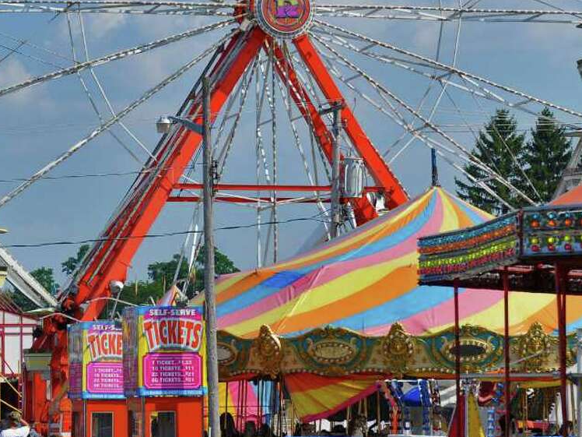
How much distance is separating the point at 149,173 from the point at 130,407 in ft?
43.9

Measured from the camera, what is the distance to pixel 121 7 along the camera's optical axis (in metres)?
35.8

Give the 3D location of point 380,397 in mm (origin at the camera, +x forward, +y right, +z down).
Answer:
(40409, 2127, 4272)

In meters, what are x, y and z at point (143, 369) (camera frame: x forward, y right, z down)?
(24.01, -2.09, 2.14)

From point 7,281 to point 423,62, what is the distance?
41.3ft

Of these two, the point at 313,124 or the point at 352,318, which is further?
the point at 313,124

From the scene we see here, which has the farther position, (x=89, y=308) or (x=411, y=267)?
(x=89, y=308)

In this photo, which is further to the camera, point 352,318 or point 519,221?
point 352,318

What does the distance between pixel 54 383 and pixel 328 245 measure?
34.0ft

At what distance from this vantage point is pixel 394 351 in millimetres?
29315

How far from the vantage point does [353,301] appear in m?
31.0

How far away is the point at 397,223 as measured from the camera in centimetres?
3351

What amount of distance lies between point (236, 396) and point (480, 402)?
18.8 metres

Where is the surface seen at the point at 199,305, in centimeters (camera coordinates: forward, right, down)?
(3091, -167, 159)

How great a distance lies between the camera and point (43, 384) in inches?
1760

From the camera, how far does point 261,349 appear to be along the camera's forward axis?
29.9 m

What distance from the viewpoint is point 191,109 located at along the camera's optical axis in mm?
37039

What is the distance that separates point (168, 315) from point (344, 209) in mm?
13902

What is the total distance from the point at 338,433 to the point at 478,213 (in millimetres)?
6551

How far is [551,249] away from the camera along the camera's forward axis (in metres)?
14.2

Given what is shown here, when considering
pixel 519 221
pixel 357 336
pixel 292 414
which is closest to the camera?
pixel 519 221

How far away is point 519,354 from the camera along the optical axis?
28868 millimetres

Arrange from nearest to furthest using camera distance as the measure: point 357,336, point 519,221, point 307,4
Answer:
point 519,221, point 357,336, point 307,4
